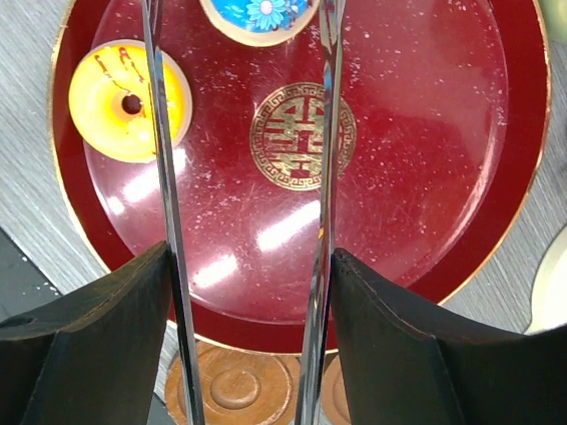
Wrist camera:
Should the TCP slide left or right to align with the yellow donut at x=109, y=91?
left
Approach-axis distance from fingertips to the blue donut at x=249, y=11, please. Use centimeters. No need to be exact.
12 cm
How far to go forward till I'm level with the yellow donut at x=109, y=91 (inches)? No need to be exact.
4 in
